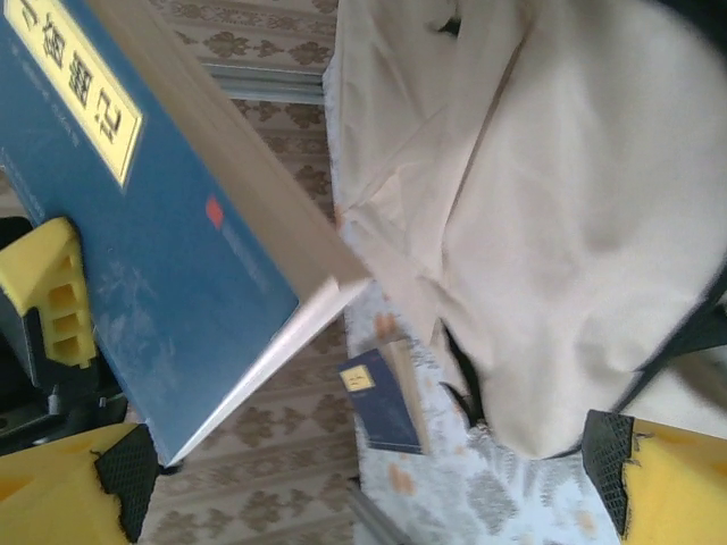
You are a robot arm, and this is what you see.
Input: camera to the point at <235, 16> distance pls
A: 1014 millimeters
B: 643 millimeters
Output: B
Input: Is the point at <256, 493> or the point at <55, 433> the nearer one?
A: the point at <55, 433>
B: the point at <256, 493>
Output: A
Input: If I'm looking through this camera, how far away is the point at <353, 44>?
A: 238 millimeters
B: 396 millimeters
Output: B
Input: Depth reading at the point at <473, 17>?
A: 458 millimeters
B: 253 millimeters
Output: B
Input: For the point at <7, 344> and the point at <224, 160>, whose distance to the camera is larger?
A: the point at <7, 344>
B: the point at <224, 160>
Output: A
